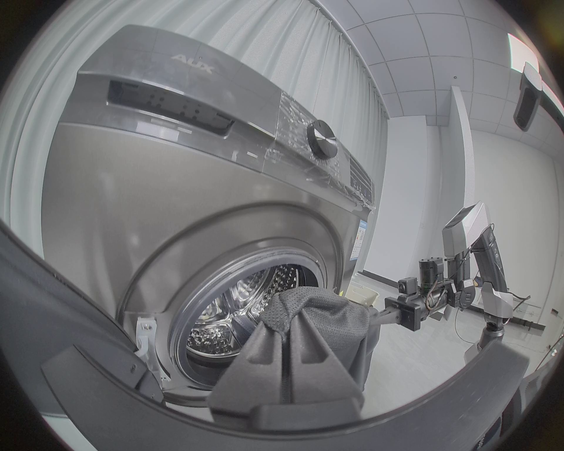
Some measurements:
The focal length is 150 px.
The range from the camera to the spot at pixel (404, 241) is 191 centimetres.
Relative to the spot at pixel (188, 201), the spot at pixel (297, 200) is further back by 8 centimetres.
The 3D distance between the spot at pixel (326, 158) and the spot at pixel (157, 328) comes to 32 centimetres.
